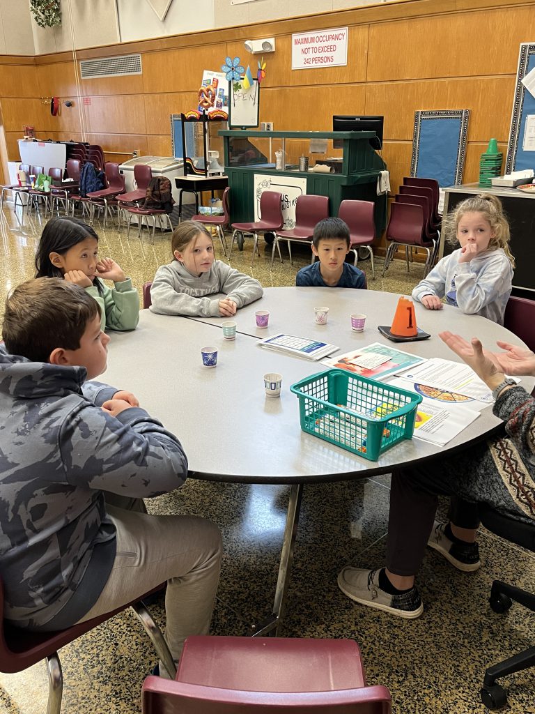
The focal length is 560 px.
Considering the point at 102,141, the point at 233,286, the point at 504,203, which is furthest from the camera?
the point at 102,141

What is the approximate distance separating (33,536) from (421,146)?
6.84m

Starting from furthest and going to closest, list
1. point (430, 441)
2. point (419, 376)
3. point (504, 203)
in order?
point (504, 203) → point (419, 376) → point (430, 441)

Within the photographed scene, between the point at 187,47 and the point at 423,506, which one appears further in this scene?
the point at 187,47

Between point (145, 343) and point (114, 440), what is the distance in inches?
46.0

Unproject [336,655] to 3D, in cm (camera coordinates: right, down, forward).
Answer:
(14, 61, 115)

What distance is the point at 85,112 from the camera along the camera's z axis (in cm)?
1197

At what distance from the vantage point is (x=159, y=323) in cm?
261

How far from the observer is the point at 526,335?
2596 mm

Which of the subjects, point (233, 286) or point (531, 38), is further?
point (531, 38)

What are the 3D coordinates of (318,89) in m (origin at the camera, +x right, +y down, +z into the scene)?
(0.70, -3.70, 7.77)

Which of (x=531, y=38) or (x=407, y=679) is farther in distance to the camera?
(x=531, y=38)

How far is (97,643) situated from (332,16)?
25.4 feet

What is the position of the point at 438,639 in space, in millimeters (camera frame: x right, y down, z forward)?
(550, 908, 1804)

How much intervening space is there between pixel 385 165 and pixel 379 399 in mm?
6162

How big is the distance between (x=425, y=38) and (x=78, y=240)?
5.93 m

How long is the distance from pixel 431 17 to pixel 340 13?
1309 mm

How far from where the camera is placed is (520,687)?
5.37 feet

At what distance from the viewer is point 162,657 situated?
1.48 m

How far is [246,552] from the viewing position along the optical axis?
7.24 feet

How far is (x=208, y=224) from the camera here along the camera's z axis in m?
7.63

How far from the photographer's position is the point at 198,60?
30.2ft

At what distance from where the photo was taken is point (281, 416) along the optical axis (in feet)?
5.63
